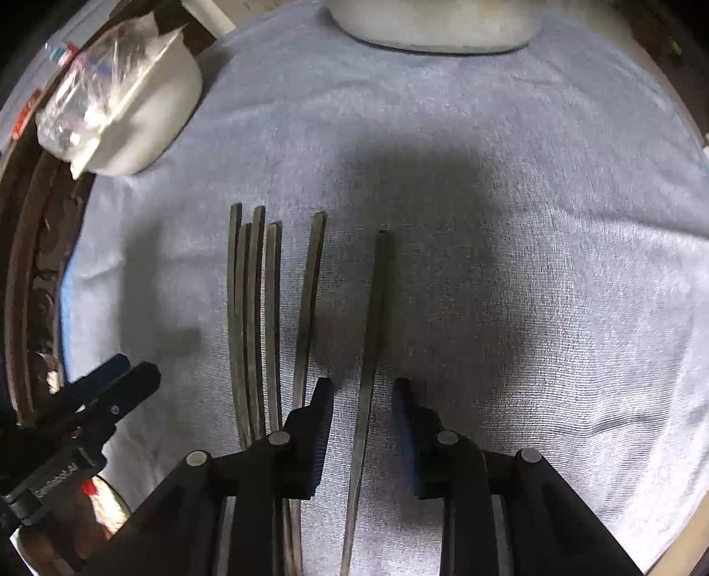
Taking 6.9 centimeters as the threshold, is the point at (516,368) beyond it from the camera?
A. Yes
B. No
A.
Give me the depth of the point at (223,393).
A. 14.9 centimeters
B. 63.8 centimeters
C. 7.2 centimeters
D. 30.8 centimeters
A.
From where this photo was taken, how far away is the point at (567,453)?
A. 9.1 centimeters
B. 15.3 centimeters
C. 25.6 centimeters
A.
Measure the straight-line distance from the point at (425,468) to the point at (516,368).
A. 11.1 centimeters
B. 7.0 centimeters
B.
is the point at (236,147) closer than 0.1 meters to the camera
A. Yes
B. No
B.
